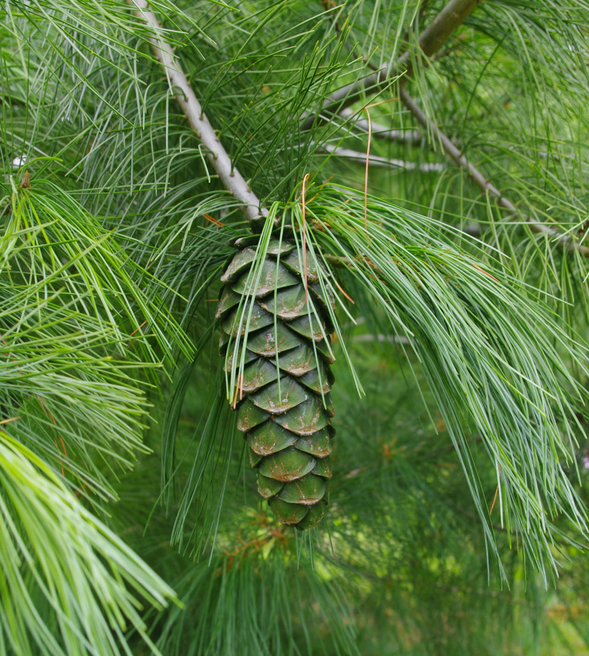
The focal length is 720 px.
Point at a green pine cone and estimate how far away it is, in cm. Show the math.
Position in the image: (287, 388)
Edges: (271, 240), (300, 529)
Span in pixels = sqrt((300 - 271)^2 + (529 - 240)^2) = 290 px
Physical span: about 14.5 cm
Depth = focal length * physical span / span in pixels = 720 * 14.5 / 290 = 36.0 cm
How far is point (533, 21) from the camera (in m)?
0.477
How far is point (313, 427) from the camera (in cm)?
35.7
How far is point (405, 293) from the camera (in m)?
0.360
